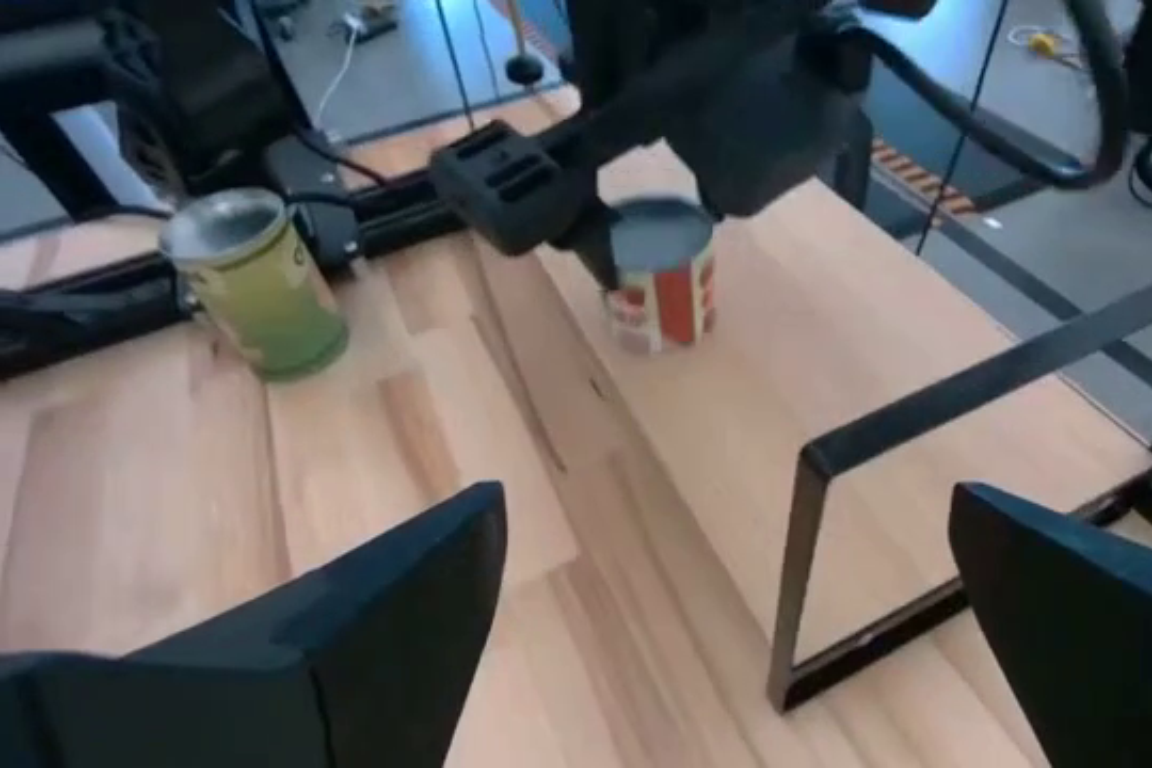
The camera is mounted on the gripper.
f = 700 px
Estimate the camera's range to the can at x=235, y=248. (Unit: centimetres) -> It's 37.4 centimetres away.
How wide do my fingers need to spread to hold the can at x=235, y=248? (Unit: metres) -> Approximately 0.067 metres.
